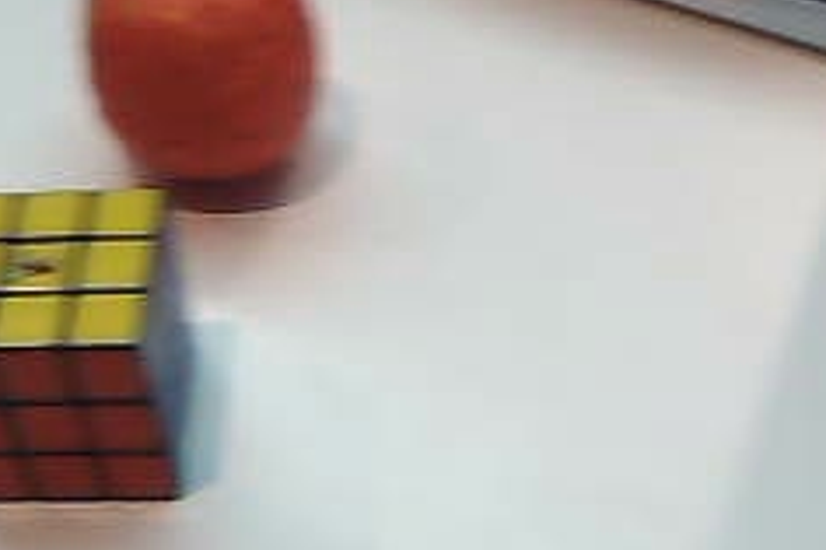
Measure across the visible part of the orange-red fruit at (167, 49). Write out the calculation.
True size: about 6.3 cm
Edge pixels: (89, 49), (313, 49)
Size in pixels = 313 - 89 = 224 px
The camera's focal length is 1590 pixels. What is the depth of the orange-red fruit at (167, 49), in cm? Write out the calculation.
Distance from the camera = focal length * true size / size in pixels = 1590 * 6.3 / 224 = 44.7 cm
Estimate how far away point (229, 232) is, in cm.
47.3
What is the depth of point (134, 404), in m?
0.38
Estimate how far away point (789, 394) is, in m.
0.41
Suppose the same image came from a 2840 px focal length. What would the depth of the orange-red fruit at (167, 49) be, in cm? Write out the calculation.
Distance from the camera = focal length * true size / size in pixels = 2840 * 6.3 / 224 = 79.9 cm
